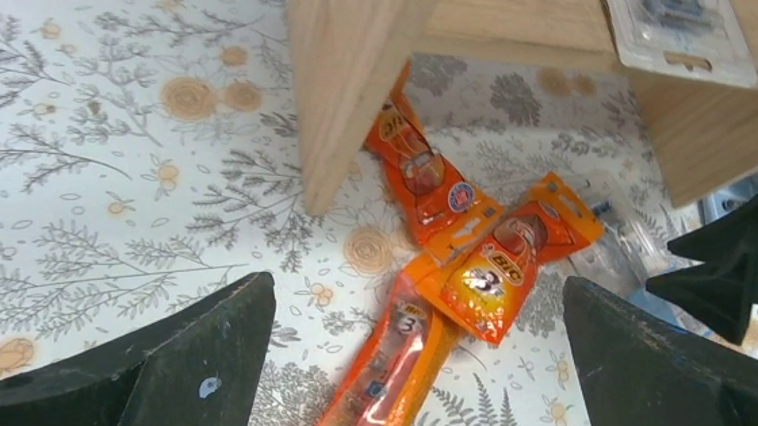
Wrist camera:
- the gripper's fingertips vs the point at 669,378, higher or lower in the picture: higher
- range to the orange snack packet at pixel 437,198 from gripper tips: 28 cm
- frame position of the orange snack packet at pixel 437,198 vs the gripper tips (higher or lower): higher
